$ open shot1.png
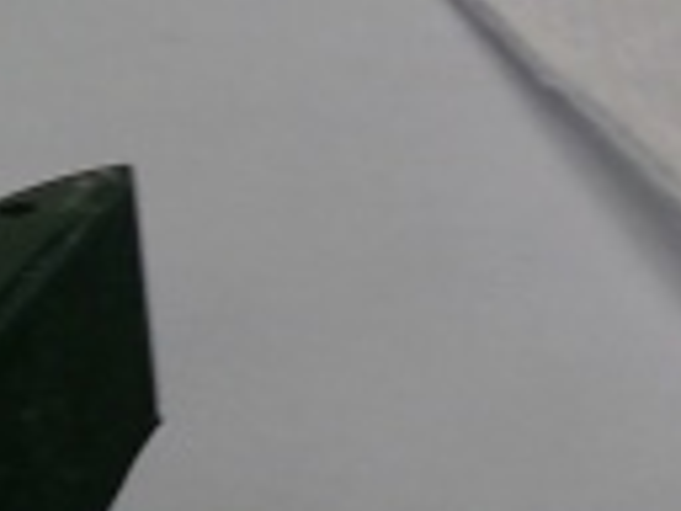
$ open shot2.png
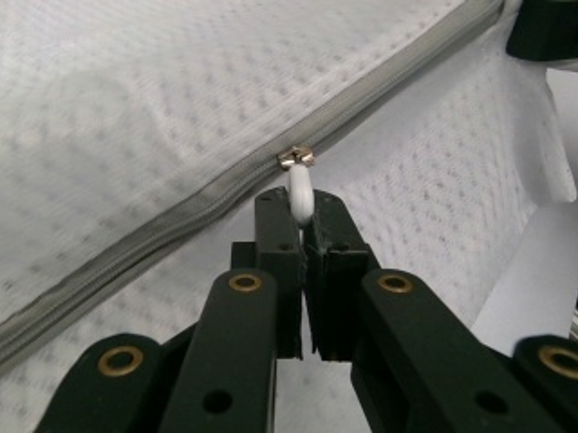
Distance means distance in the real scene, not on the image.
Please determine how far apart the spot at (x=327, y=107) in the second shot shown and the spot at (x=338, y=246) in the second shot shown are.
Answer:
58 millimeters.
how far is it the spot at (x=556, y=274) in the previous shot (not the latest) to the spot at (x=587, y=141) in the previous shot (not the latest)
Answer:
40 millimeters.
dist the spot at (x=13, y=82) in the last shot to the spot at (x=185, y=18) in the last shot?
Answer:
84 millimeters.
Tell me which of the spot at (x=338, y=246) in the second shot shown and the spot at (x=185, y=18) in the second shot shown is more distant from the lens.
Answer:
The spot at (x=185, y=18) in the second shot shown.
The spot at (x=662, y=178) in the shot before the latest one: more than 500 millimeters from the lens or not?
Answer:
Nope.
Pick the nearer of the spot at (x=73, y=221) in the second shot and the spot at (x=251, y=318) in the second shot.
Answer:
The spot at (x=251, y=318) in the second shot.
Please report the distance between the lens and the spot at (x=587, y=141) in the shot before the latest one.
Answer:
238 millimeters.
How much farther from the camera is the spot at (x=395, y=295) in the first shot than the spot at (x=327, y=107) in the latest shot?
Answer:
82 millimeters.
